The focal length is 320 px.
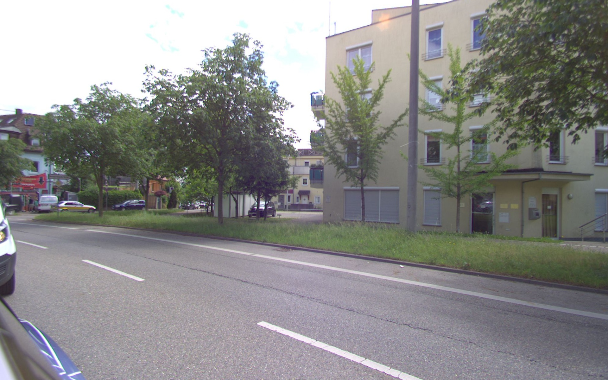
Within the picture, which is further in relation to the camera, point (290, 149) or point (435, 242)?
point (290, 149)

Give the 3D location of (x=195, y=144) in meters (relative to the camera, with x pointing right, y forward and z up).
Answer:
(-5.17, 15.75, 2.14)

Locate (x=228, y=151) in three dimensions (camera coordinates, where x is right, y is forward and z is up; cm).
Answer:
(-318, 1426, 162)

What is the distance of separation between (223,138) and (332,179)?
8462 millimetres

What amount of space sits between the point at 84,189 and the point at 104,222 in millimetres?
27122

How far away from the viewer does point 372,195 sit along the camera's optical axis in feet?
63.2

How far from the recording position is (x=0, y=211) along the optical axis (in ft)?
15.4

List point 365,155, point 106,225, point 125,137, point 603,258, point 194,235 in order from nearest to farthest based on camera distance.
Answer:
point 603,258 → point 194,235 → point 365,155 → point 106,225 → point 125,137

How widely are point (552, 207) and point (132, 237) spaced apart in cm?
1933

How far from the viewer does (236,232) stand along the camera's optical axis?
1264 cm

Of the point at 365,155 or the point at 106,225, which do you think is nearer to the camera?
the point at 365,155

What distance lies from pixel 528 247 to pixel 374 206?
36.5 feet

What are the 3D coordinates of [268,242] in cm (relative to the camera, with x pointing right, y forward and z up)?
(-106, 1086, -179)

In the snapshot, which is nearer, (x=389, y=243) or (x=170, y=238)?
(x=389, y=243)

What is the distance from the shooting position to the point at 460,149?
1338 cm

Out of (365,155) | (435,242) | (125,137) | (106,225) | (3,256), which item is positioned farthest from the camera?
(125,137)

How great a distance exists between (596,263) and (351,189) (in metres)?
13.8

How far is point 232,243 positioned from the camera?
11219 mm

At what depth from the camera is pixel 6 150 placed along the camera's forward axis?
32474 mm

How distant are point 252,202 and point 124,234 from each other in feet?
56.6

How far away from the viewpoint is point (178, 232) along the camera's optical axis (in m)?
14.1

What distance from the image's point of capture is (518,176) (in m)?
14.1

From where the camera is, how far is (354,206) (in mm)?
19885
